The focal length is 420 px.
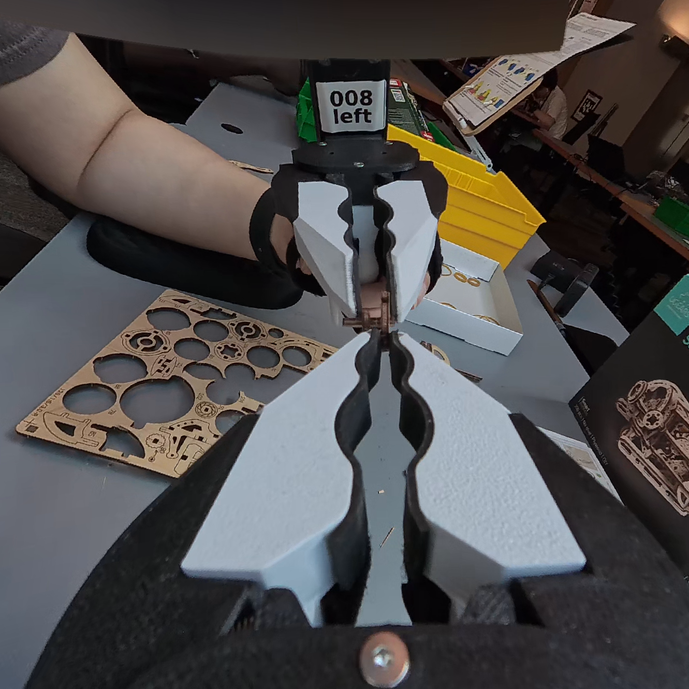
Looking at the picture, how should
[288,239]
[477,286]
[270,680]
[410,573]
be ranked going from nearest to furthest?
[270,680] → [410,573] → [288,239] → [477,286]

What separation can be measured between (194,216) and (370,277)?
0.667ft

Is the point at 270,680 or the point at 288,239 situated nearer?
the point at 270,680

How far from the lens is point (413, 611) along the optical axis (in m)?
0.23

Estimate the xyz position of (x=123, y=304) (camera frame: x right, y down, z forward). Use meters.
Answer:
(-0.167, -0.030, 0.349)

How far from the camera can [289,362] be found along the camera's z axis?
349 mm

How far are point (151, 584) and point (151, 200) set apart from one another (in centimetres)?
37.9

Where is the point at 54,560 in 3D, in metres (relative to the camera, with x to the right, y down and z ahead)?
(-0.133, 0.101, 0.206)

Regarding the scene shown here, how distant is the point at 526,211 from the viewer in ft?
2.08

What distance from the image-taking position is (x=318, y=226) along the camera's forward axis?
0.19m

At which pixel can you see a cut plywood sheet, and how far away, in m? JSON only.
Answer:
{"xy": [163, 389], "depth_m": 0.296}

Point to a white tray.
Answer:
(475,303)

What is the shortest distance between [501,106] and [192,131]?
2.714ft

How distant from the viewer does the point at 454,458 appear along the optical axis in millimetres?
80

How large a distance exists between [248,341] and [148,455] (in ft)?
0.42

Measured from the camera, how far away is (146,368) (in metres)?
0.30

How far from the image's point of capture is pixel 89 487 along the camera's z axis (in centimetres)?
23.6

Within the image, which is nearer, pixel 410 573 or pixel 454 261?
pixel 410 573

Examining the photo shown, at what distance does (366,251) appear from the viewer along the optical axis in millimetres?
247
